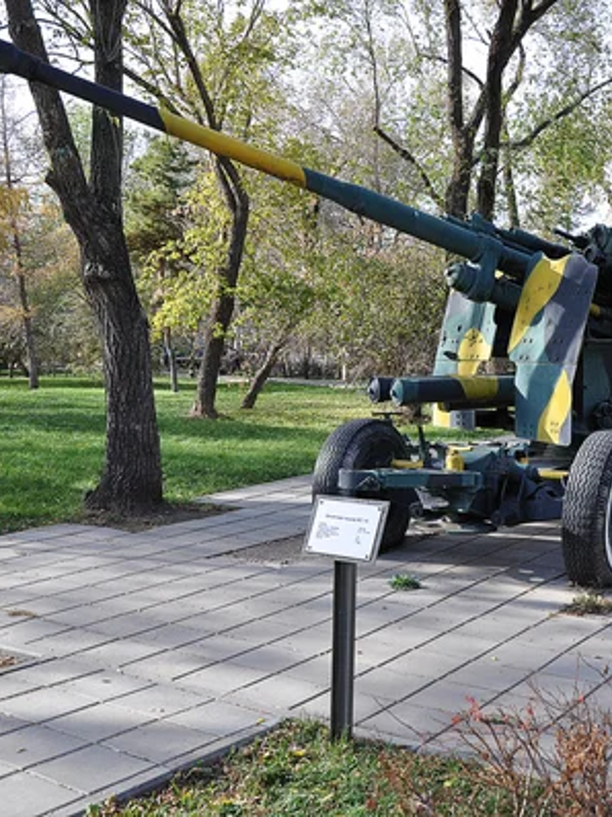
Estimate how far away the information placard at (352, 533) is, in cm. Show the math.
Opposite edges: (310, 519), (382, 535)
Real size ≈ 27.4 cm
Size in the image = √((382 − 310)² + (535 − 519)²) = 74 px
Focal length ≈ 1040 px
Distance from the camera = focal length × real size ÷ size in the image = 1040 × 27.4 ÷ 74 = 385.1 cm
